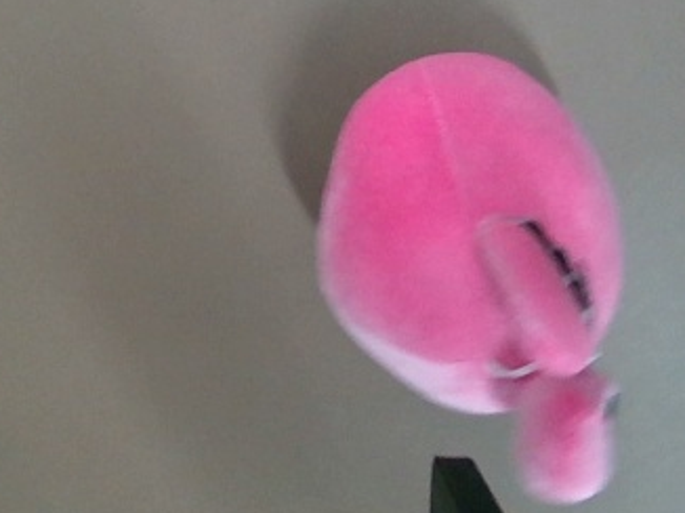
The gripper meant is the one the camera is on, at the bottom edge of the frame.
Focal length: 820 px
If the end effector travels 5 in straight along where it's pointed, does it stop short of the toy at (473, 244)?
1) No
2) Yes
2)
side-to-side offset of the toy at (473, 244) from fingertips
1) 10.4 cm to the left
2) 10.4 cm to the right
2)
